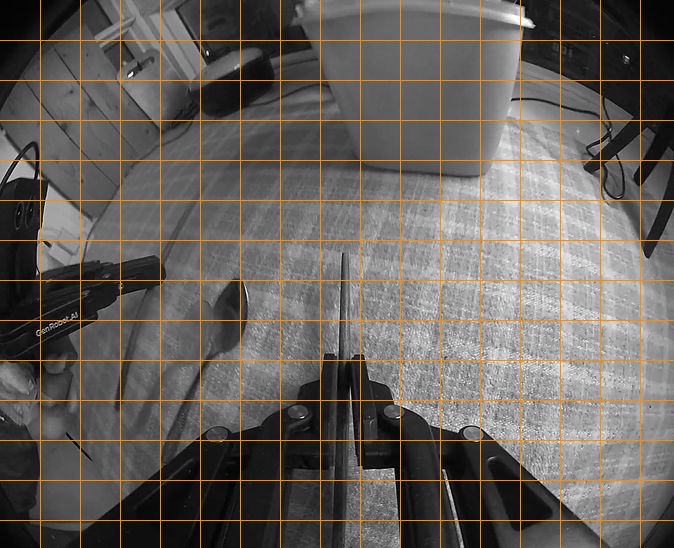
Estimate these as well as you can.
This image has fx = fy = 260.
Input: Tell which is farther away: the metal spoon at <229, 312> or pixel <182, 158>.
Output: pixel <182, 158>
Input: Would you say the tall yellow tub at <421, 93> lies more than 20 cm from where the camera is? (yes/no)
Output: no
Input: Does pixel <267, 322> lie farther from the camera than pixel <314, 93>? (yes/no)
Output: no
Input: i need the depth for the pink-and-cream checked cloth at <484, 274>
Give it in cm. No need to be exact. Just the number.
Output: 14
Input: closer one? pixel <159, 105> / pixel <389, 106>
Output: pixel <389, 106>
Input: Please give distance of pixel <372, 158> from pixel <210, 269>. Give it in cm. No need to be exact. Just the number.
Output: 16
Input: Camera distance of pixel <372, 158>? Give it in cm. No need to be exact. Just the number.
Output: 18
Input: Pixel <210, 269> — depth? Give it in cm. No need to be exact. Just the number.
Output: 19
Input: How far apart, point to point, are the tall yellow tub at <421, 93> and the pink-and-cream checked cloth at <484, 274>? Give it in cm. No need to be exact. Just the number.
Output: 12
